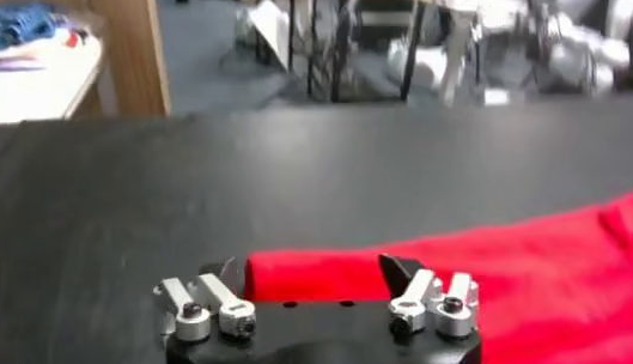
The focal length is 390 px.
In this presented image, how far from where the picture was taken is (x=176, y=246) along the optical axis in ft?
1.156

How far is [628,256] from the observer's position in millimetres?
372

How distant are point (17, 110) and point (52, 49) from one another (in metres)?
0.207

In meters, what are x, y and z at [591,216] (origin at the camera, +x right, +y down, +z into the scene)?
(0.291, 0.036, 0.430)

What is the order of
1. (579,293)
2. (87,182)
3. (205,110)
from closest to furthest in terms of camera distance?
(579,293)
(87,182)
(205,110)

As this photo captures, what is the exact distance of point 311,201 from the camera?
0.425m

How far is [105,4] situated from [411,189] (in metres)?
1.030

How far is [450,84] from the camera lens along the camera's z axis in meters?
1.849

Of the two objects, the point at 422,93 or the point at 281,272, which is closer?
the point at 281,272

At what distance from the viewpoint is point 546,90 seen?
2.127 m

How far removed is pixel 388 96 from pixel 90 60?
2.268 metres

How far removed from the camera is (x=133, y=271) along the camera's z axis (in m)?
0.323

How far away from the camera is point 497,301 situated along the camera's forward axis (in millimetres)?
317

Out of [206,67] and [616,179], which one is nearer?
[616,179]

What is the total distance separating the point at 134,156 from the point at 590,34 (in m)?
1.982

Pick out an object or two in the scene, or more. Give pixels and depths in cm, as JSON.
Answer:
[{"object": "red shirt", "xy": [535, 267], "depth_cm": 34.9}]

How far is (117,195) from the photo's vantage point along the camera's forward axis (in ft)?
1.326

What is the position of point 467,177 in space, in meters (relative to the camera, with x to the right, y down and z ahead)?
(0.183, -0.005, 0.490)
